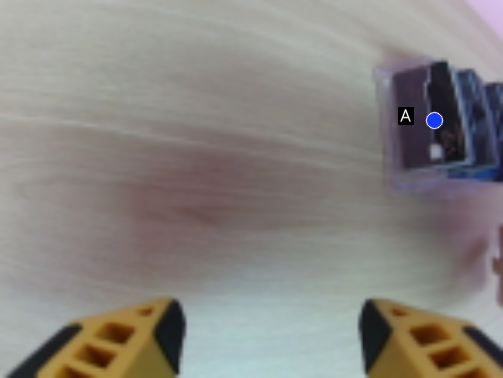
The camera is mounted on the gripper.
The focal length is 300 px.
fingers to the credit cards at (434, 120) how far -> 18.6 cm
